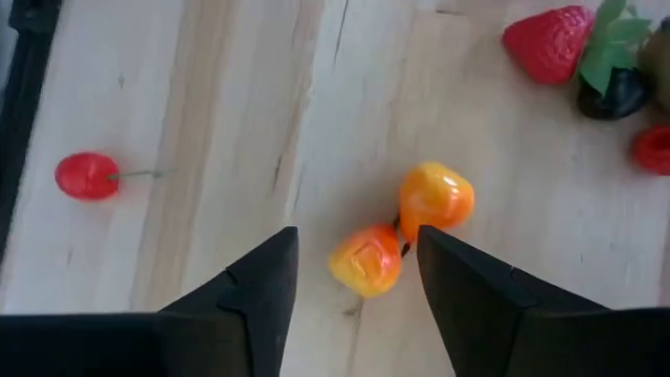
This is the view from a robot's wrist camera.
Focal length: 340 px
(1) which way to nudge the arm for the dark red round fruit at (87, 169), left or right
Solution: left
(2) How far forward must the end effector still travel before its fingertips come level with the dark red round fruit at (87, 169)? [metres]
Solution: 0.06
